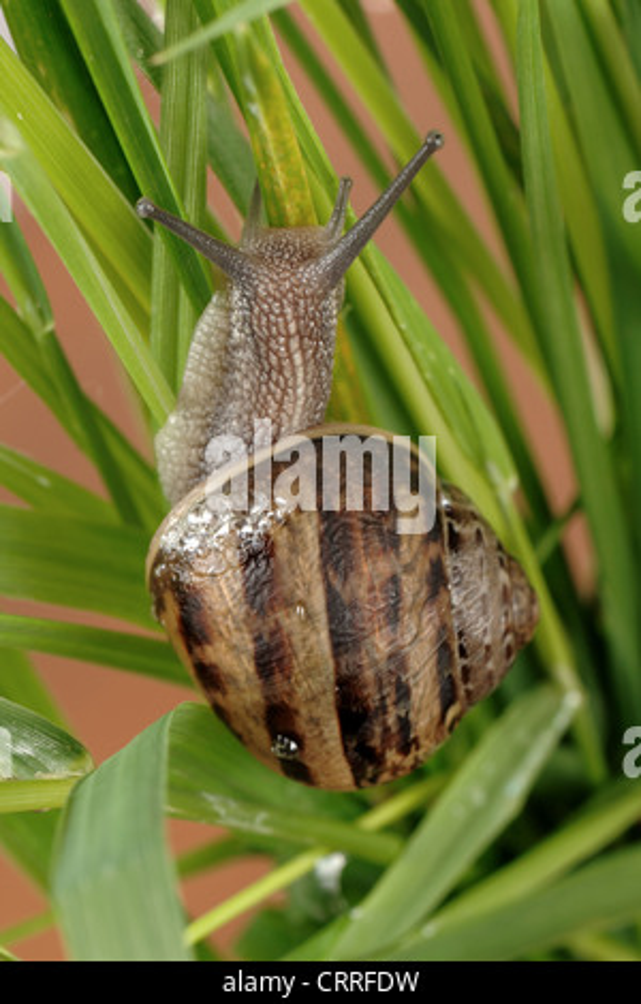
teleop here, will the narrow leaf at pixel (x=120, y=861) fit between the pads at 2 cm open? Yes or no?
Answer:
Yes.
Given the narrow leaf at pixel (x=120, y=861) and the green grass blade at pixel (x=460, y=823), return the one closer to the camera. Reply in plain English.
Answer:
In the depth comparison of the narrow leaf at pixel (x=120, y=861) and the green grass blade at pixel (x=460, y=823), the closer one is the narrow leaf.
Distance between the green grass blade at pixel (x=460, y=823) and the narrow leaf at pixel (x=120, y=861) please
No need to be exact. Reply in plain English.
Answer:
As the crow flies, the green grass blade at pixel (x=460, y=823) to the narrow leaf at pixel (x=120, y=861) is 5 cm.
